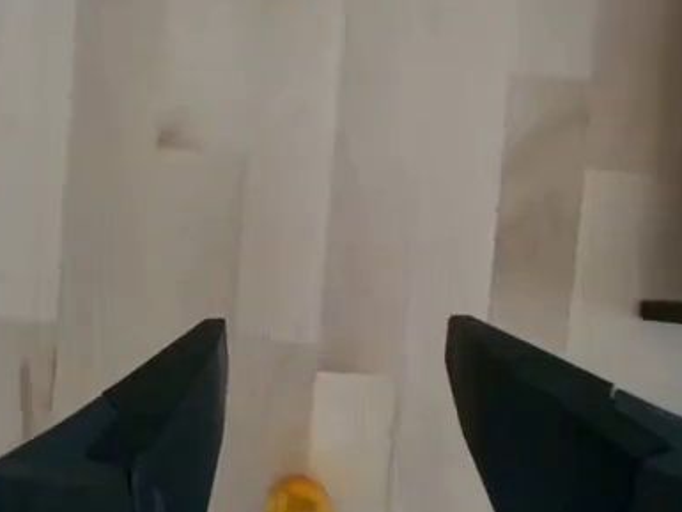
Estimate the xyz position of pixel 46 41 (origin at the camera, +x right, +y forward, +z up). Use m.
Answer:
(-0.155, 0.282, 0.113)

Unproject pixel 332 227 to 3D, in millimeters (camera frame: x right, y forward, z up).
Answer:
(-6, 310, 16)

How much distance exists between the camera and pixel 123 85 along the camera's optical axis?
29.0 cm

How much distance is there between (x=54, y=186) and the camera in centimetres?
28.8

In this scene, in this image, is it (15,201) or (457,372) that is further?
(15,201)

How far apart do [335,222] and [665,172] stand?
188 mm

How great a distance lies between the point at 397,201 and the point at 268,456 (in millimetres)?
156

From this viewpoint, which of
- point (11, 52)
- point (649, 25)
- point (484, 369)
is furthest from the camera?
point (649, 25)

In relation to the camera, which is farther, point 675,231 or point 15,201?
point 675,231

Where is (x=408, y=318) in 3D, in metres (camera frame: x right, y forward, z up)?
(0.036, 0.320, -0.034)

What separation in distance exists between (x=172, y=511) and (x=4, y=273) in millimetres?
271

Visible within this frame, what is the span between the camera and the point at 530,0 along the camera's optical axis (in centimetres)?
31.8

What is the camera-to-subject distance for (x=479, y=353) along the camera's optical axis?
95 mm

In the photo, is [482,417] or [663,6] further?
[663,6]

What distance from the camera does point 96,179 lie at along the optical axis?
0.953ft

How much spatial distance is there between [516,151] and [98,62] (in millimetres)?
230

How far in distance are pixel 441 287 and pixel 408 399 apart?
64mm

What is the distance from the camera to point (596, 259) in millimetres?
332

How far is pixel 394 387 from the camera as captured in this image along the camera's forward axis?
0.321 meters

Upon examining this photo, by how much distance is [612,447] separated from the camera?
0.215 ft

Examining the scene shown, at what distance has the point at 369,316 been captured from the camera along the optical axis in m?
0.316

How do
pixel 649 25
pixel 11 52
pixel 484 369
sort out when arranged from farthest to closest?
pixel 649 25 → pixel 11 52 → pixel 484 369

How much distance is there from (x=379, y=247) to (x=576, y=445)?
245mm
